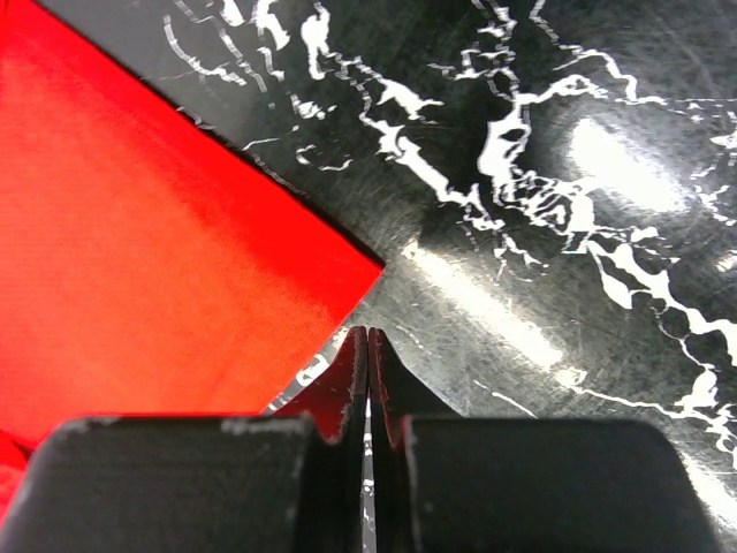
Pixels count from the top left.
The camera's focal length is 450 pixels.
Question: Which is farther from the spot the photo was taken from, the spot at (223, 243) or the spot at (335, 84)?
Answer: The spot at (223, 243).

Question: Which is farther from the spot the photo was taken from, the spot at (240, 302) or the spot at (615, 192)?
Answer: The spot at (240, 302).

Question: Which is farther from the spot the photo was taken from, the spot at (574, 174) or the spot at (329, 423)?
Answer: The spot at (574, 174).

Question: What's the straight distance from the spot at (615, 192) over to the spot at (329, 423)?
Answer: Approx. 130mm.

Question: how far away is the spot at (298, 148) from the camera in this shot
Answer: Approx. 181mm.

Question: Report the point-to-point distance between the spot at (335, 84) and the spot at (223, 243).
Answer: Approx. 90mm.

